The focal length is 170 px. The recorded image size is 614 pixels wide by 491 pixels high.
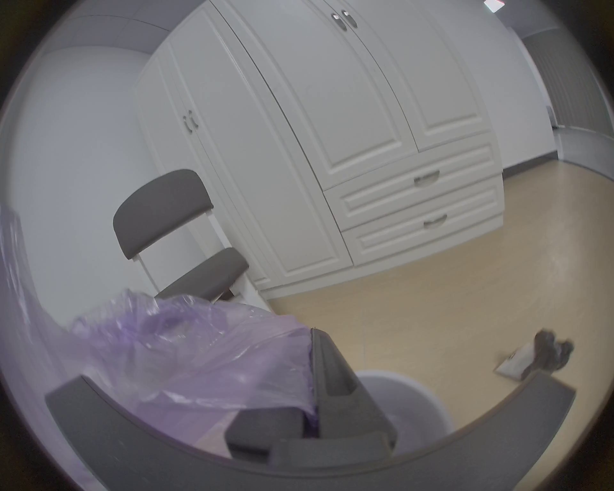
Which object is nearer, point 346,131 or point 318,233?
point 346,131

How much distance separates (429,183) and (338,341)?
0.670 m

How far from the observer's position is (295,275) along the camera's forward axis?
2.781 feet

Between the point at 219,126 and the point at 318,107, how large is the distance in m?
0.433

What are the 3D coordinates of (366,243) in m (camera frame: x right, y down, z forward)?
(0.257, -0.013, 0.694)

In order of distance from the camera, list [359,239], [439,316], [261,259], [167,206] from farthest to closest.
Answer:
[261,259] → [359,239] → [167,206] → [439,316]

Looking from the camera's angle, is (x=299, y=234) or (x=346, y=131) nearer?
(x=346, y=131)

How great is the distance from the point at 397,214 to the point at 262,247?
24.85 inches

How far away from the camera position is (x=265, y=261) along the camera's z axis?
847 millimetres

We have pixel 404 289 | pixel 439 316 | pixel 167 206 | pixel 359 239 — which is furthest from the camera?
pixel 359 239

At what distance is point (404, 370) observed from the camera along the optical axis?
336 millimetres

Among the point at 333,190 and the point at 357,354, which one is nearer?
the point at 357,354

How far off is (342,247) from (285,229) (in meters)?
0.268

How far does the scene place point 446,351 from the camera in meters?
0.312

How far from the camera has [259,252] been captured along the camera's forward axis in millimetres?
830

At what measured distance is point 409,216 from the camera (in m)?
0.598

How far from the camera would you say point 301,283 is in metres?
0.875

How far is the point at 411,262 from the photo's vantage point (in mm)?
692

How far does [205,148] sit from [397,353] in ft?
3.550

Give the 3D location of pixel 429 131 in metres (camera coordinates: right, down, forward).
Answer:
(0.446, -0.417, 0.443)

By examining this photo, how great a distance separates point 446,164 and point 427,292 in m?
0.483

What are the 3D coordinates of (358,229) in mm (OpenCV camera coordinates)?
(211, -70, 672)

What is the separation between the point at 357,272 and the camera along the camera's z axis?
0.781 meters
